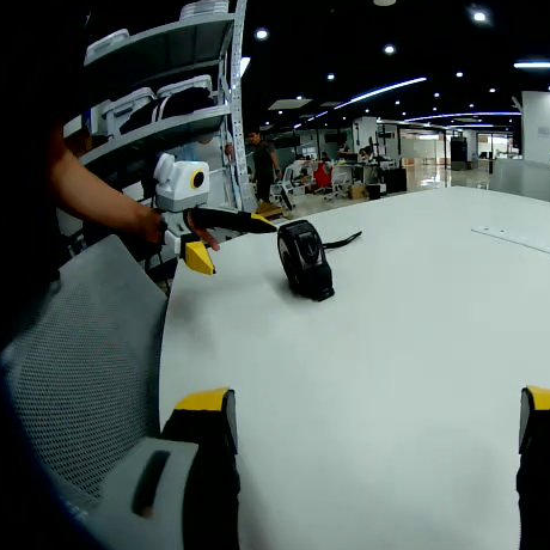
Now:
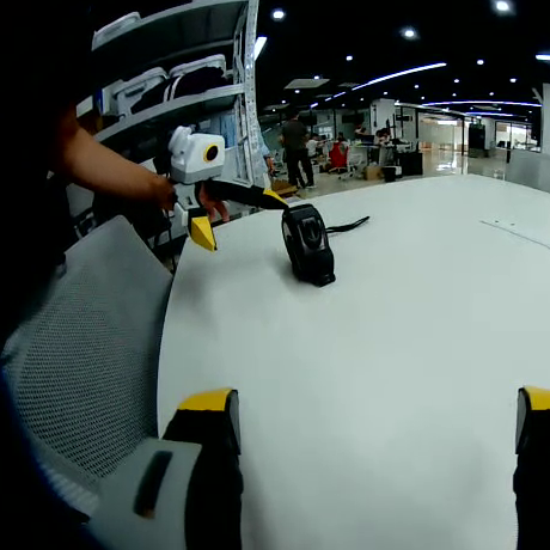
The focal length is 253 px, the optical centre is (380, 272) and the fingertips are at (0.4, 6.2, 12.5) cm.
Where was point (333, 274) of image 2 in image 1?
[332, 288]
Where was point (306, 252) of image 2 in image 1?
[304, 267]
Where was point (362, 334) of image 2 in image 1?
[366, 343]
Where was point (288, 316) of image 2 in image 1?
[287, 331]
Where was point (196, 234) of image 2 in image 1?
[192, 260]
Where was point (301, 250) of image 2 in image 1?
[299, 265]
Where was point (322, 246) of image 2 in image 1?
[319, 261]
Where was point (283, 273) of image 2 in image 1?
[281, 289]
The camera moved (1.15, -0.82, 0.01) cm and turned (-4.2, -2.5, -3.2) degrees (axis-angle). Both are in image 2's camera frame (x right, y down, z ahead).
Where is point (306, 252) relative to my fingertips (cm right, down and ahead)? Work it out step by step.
In image 1: (304, 267)
Lens distortion: small
Corrected for the turn = (304, 267) rotated by (4.2, 2.5, 3.2) degrees = (316, 245)
Disparity in x = 316 - 306 = 10 px
Pixels from centre = 316 - 380 = -64 px
Depth = (focal length · move right - pixels from centre · move ahead) / disparity = (253 · 1.15 - (-64) · 0.01) / 10 = (290.95 - (-0.64)) / 10 = 291.59 / 10 = 29.2 cm
Right of the camera ≈ -8.8 cm
Down from the camera ≈ -2.3 cm
Offset = (right, down, depth) - fingertips = (-8.8, -2.3, 29.2) - (0.4, 6.2, 12.5) = (-9.2, -8.5, 16.7) cm
Between the fingers? no
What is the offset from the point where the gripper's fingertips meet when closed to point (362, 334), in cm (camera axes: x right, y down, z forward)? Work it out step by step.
In image 1: (366, 343)
Lens distortion: small
Corrected for the turn = (366, 343) rotated by (4.2, 2.5, 3.2) degrees = (374, 323)
Disparity in x = 374 - 362 = 12 px
Pixels from centre = 374 - 380 = -6 px
Depth = (focal length · move right - pixels from centre · move ahead) / disparity = (253 · 1.15 - (-6) · 0.01) / 12 = (290.95 - (-0.06)) / 12 = 291.01 / 12 = 24.3 cm
Right of the camera = (x - centre x) · depth / focal length = (362 - 380) · 24.3 / 253 = -1.7 cm
Down from the camera = (y - centre y) · depth / focal length = (334 - 272) · 24.3 / 253 = 6.0 cm
Offset = (right, down, depth) - fingertips = (-1.7, 6.0, 24.3) - (0.4, 6.2, 12.5) = (-2.1, -0.2, 11.8) cm
Between the fingers? no
